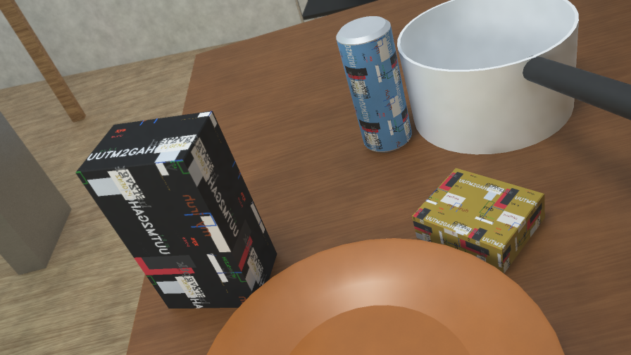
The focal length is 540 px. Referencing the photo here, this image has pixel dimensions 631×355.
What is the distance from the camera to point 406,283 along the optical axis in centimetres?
42.5

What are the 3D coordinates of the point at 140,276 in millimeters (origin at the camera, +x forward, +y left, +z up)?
(1586, 510, -289)

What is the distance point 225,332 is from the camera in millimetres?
419

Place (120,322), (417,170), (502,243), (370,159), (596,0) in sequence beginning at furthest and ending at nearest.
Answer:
(120,322)
(596,0)
(370,159)
(417,170)
(502,243)

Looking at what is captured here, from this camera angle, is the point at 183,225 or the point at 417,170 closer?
the point at 183,225

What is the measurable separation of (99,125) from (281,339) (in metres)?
2.284

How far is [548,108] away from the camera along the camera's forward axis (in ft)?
1.664

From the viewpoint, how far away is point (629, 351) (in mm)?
348

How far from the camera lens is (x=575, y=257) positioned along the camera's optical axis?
0.413 m

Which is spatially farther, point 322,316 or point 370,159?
point 370,159

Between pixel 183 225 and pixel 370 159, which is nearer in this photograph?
pixel 183 225

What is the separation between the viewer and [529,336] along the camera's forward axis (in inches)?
13.93

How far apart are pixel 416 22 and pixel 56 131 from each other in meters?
2.355

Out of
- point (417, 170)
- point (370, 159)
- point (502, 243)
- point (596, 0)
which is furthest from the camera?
point (596, 0)

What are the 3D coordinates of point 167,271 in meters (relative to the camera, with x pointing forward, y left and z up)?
(0.449, 0.123, -0.078)

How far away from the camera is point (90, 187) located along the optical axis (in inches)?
15.69

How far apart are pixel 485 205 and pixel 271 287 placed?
0.611 ft

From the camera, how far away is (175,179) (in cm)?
37.7

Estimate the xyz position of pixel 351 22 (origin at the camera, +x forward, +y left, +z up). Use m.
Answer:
(0.530, -0.035, 0.151)

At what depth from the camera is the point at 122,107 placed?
8.369ft

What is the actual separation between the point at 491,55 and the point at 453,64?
45mm

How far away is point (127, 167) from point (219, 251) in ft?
0.311

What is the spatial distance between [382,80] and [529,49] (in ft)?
0.660
